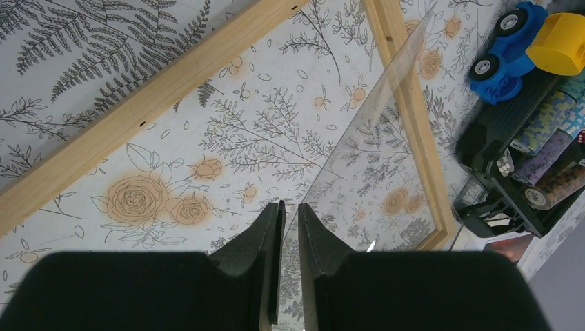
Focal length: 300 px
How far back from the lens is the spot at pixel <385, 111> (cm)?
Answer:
28.8 cm
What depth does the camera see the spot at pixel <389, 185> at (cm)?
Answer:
34.3 cm
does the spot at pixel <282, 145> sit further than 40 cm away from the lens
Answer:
No
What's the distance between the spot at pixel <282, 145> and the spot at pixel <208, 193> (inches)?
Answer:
2.9 in
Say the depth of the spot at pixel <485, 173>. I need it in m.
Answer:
0.331 m
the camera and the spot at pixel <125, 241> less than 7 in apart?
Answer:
No
